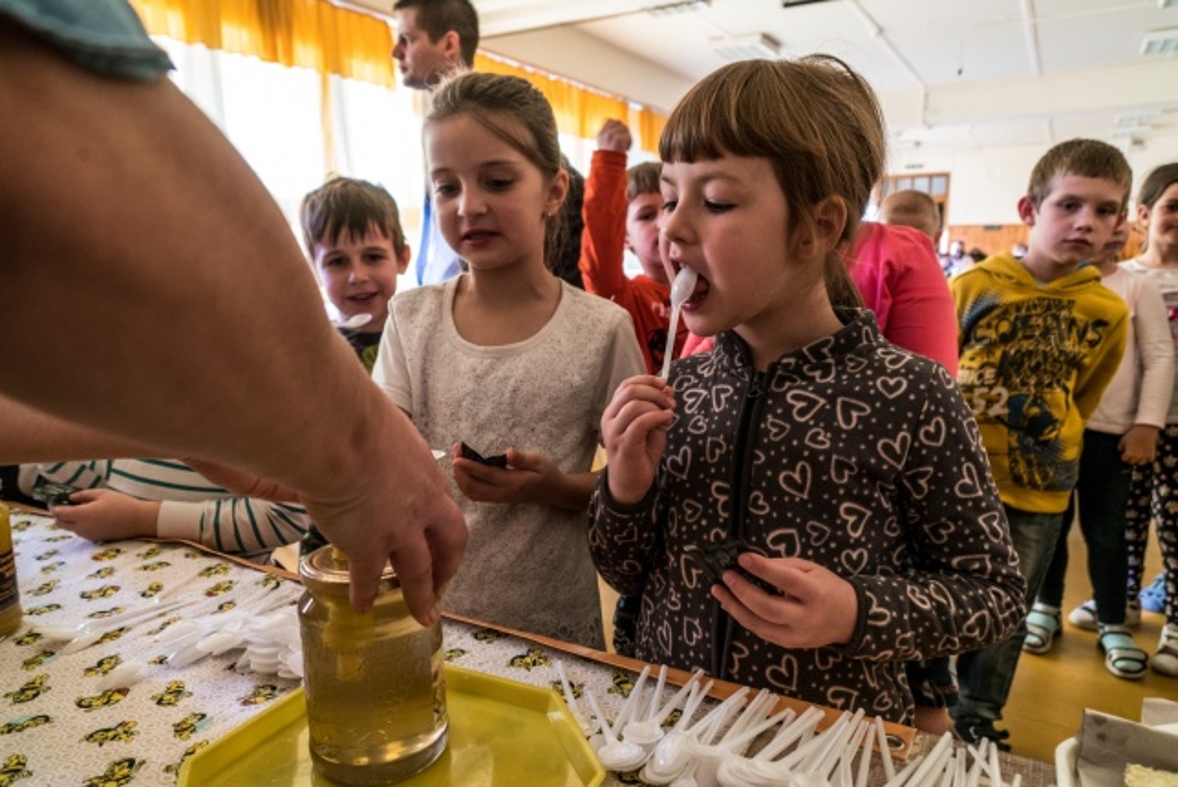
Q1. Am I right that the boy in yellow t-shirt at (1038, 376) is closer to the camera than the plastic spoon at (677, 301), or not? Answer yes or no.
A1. No.

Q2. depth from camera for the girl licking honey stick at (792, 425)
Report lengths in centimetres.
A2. 81.8 cm.

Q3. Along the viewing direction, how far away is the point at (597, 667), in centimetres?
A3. 73.2 cm.

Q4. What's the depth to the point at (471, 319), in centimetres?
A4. 107.1 cm.

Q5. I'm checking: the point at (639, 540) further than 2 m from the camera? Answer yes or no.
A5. No.

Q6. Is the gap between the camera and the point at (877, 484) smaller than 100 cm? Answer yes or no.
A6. Yes.

